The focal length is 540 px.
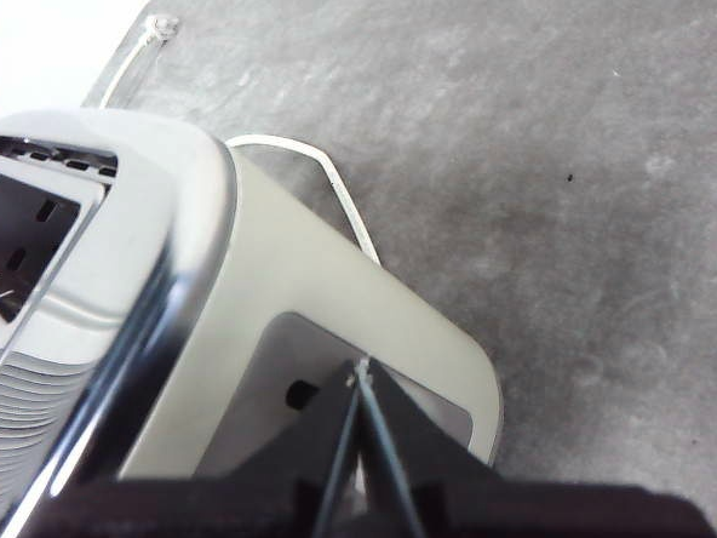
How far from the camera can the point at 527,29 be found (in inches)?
13.57

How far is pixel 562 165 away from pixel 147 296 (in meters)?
0.236

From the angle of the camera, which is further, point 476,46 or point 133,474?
point 476,46

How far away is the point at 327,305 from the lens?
0.142 meters

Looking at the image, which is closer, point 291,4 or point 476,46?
point 476,46

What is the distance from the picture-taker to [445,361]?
0.190m

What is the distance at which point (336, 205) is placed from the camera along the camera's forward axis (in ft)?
1.272

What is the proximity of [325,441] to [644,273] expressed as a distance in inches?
7.76

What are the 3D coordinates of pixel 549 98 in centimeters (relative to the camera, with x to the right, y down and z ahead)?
(10.8, -9.6, 31.0)

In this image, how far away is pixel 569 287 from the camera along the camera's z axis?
0.830 feet

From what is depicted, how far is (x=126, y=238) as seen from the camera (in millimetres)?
125

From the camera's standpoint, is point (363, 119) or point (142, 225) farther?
point (363, 119)

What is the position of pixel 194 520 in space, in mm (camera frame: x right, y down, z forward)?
(-16, 24, 53)

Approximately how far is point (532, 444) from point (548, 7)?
0.266 m

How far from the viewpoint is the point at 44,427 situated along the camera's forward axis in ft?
0.357

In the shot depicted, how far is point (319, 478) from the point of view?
0.258 ft

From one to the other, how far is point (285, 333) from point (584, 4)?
0.992 ft

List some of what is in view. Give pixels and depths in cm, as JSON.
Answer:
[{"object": "single point", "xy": [359, 375], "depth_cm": 12.0}]
